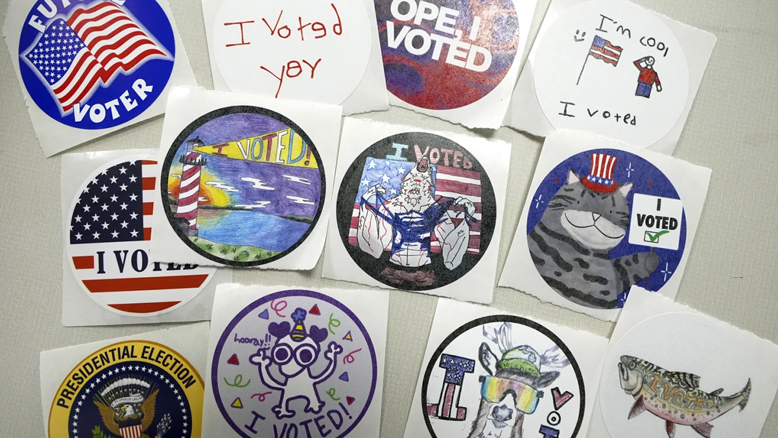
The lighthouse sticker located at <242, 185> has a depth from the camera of 8.7 in.
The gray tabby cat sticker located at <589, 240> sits 8.9 in from the camera.
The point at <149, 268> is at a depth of 8.7 in.
